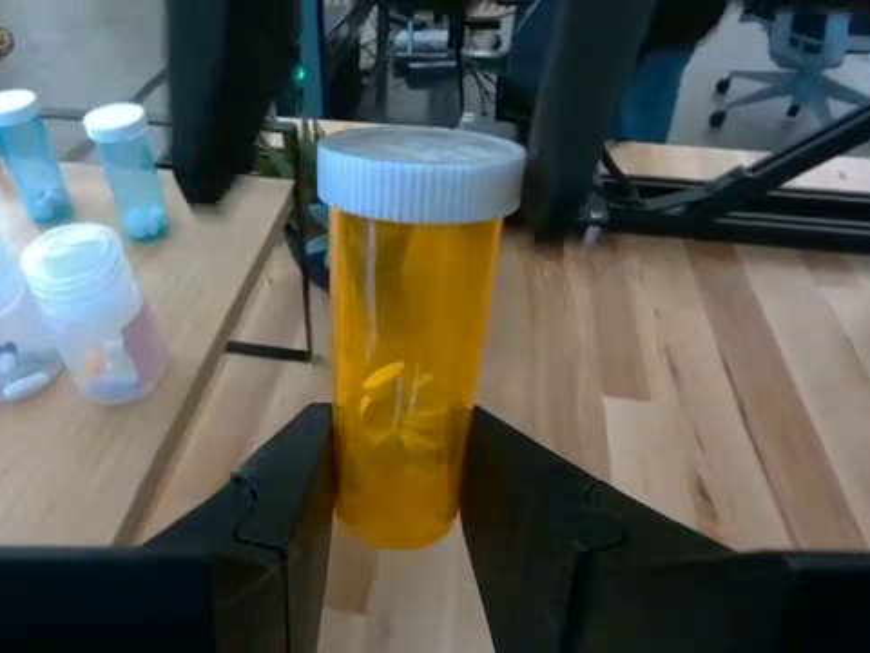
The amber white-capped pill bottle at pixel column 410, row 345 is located 32 millimetres from the end effector's fingertips.
